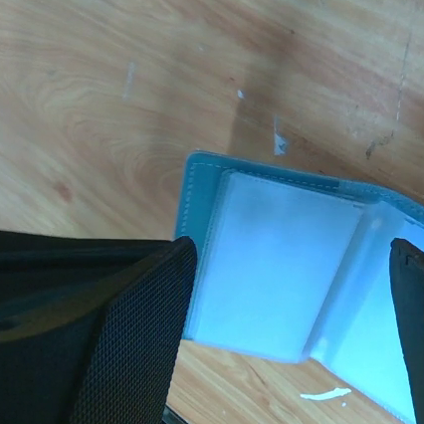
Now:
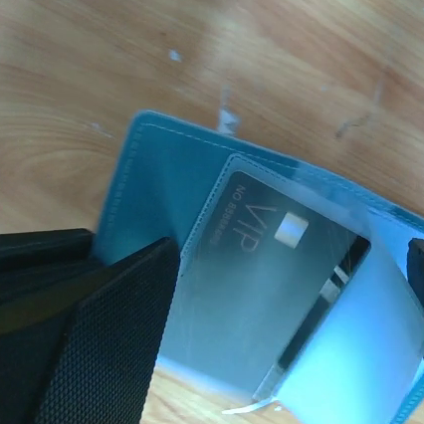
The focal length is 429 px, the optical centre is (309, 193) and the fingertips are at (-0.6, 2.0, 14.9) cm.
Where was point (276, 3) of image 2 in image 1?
[305, 44]
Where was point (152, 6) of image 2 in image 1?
[224, 59]
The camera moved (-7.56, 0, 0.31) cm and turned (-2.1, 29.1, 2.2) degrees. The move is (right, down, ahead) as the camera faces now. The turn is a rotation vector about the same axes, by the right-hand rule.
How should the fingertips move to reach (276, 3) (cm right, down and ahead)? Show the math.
Same point in image 1: (305, 44)
Lens distortion: small
Corrected for the turn = (305, 44) rotated by (2.1, -29.1, -2.2) degrees = (55, 6)
Disparity in x = 55 − 276 = -221 px
Pixels from centre = 55 − 309 = -254 px
Depth = (focal length × move right − pixels from centre × move ahead) / disparity = (429 × (-7.56) − (-254) × 0.31) / (-221) = (-3243.24 − (-78.74)) / (-221) = -3164.5 / (-221) = 14.3 cm
Right of the camera = (x − centre x) × depth / focal length = (276 − 309) × 14.3 / 429 = -1.1 cm
Down from the camera = (y − centre y) × depth / focal length = (3 − 193) × 14.3 / 429 = -6.3 cm
Offset = (right, down, depth) − fingertips = (-1.1, -6.3, 14.3) − (-0.6, 2.0, 14.9) = (-0.5, -8.3, -0.6) cm
Between the fingers? no
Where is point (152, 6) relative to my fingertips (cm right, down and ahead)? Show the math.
Same point in image 1: (224, 59)
Lens distortion: small
Corrected for the turn = (224, 59) rotated by (2.1, -29.1, -2.2) degrees = (-67, 8)
Disparity in x = -67 − 152 = -219 px
Pixels from centre = -67 − 309 = -376 px
Depth = (focal length × move right − pixels from centre × move ahead) / disparity = (429 × (-7.56) − (-376) × 0.31) / (-219) = (-3243.24 − (-116.56)) / (-219) = -3126.68 / (-219) = 14.3 cm
Right of the camera = (x − centre x) × depth / focal length = (152 − 309) × 14.3 / 429 = -5.2 cm
Down from the camera = (y − centre y) × depth / focal length = (6 − 193) × 14.3 / 429 = -6.2 cm
Offset = (right, down, depth) − fingertips = (-5.2, -6.2, 14.3) − (-0.6, 2.0, 14.9) = (-4.6, -8.2, -0.6) cm
Between the fingers? no
